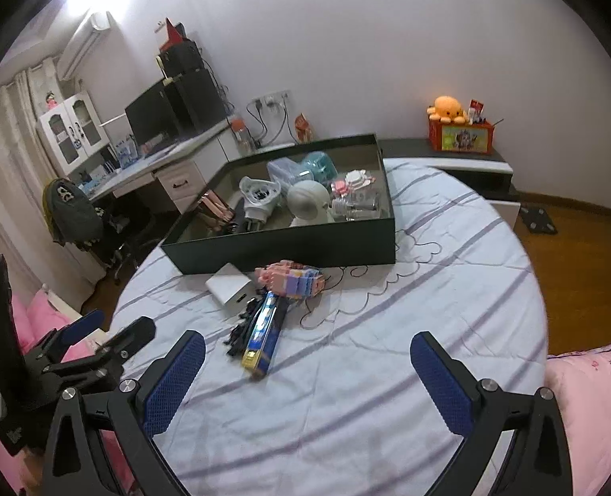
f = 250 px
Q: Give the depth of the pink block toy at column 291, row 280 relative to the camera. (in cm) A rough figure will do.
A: 20
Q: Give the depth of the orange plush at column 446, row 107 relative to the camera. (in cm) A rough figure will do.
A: 86
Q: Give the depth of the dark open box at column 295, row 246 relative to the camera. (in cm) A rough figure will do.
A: 24
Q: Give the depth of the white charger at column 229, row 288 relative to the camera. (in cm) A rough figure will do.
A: 24
